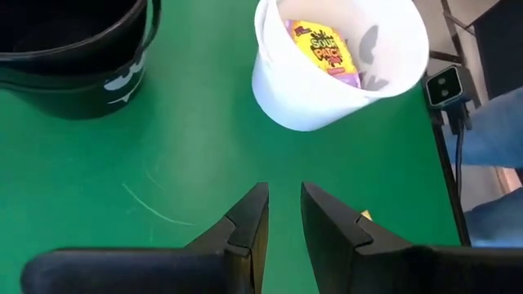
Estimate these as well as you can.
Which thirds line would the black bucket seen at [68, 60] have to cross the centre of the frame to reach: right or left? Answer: right
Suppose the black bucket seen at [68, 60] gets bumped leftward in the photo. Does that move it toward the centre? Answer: no
